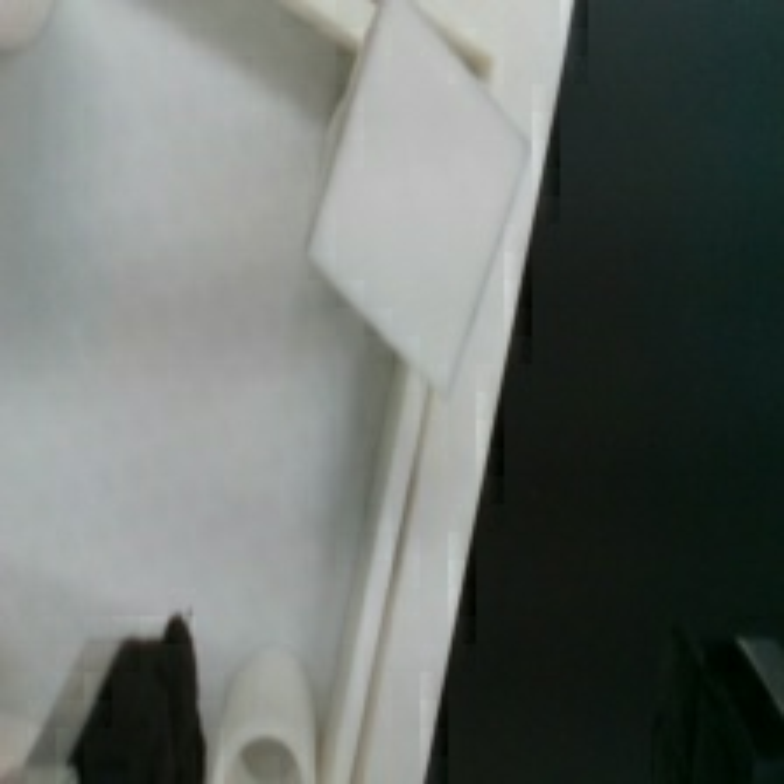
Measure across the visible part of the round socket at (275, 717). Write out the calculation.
Actual size: about 3.0 cm
Opposite edges: (222, 717), (313, 717)
Size in pixels = 313 - 222 = 91 px
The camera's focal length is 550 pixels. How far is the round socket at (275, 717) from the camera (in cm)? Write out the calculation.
Distance = focal length * actual size / size in pixels = 550 * 3.0 / 91 = 18.1 cm
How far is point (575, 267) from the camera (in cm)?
20.2
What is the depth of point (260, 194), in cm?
18.1
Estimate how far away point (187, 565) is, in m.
0.192
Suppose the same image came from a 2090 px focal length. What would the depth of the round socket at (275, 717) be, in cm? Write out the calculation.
Distance = focal length * actual size / size in pixels = 2090 * 3.0 / 91 = 68.9 cm
